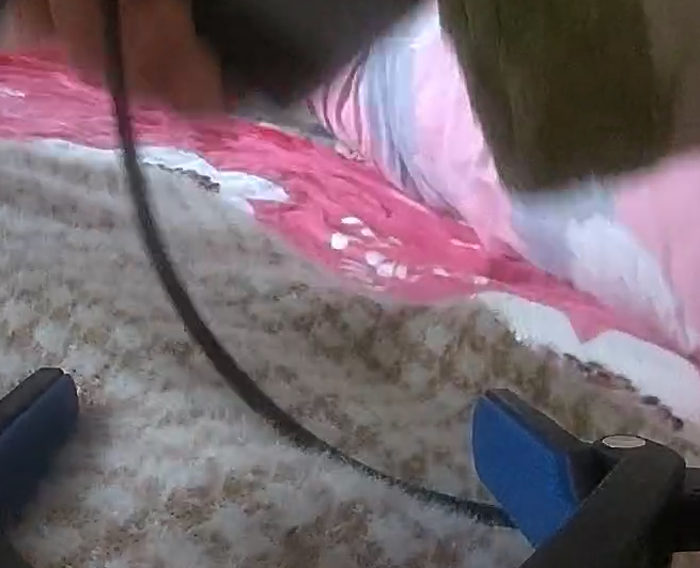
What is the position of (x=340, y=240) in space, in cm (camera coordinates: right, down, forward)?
(-0.8, -3.4, 64.2)

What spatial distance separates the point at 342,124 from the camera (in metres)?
0.998

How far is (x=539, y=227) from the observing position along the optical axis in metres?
0.657

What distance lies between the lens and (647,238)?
0.552 meters

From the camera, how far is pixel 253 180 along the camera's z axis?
0.787 meters

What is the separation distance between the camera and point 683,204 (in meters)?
0.520

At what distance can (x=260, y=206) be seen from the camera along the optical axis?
68.8cm

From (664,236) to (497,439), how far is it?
455mm

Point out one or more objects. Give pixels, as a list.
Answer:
- black cable (167,278)
- fluffy beige-and-white checked garment (17,278)

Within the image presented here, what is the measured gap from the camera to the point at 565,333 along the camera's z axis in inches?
21.64

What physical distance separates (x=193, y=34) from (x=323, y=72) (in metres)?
0.032

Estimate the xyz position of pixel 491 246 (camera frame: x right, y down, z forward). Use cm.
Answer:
(13.1, -3.4, 73.9)

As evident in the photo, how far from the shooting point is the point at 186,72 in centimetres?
18.4

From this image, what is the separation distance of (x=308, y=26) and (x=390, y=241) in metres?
0.525

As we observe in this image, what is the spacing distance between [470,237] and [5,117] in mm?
491
